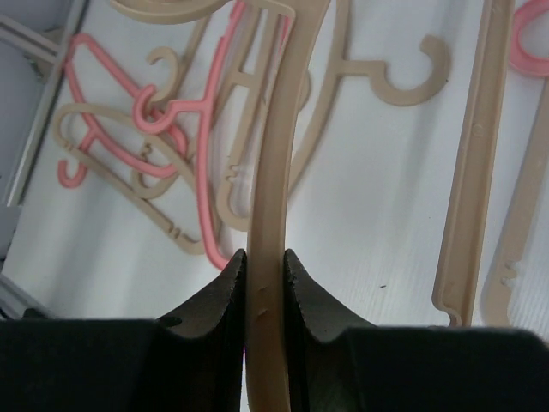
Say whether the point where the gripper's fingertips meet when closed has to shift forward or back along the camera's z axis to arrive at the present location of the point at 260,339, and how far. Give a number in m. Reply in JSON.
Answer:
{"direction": "back", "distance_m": 0.040}

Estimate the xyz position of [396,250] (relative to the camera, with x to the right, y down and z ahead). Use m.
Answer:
(0.122, 0.041, 0.335)

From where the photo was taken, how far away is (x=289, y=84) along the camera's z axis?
0.424 feet

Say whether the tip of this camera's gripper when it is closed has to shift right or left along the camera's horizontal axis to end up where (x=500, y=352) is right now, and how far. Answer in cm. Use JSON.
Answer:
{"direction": "right", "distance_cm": 2.6}

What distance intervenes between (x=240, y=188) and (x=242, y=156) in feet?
0.136

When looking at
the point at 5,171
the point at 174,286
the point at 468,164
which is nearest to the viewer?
the point at 468,164

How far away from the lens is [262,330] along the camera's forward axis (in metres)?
0.111

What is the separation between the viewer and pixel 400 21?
36.8 cm

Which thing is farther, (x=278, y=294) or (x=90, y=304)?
(x=90, y=304)

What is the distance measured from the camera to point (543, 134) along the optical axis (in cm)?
29.3

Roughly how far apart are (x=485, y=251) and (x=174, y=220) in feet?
1.220

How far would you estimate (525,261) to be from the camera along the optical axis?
0.286m

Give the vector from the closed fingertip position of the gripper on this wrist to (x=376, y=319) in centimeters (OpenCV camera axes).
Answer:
(10.5, 9.0, 18.4)

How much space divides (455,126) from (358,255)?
15.9 centimetres

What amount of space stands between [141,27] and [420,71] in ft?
1.541

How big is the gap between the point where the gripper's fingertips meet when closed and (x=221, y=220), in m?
0.287

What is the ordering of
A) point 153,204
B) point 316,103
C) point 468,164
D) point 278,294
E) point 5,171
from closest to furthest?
point 278,294, point 468,164, point 316,103, point 153,204, point 5,171

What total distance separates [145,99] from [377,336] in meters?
0.517

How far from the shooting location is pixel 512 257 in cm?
29.0

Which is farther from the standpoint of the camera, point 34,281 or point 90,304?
point 34,281

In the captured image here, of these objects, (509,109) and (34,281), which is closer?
(509,109)

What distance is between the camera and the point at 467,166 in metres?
0.139

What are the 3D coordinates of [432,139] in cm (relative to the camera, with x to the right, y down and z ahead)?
(15.9, -7.0, 33.6)

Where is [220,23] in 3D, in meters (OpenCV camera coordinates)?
(-0.078, -0.271, 0.487)

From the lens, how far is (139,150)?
1.712 feet

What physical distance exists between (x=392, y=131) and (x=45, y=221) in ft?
2.002

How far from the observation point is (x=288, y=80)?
129mm
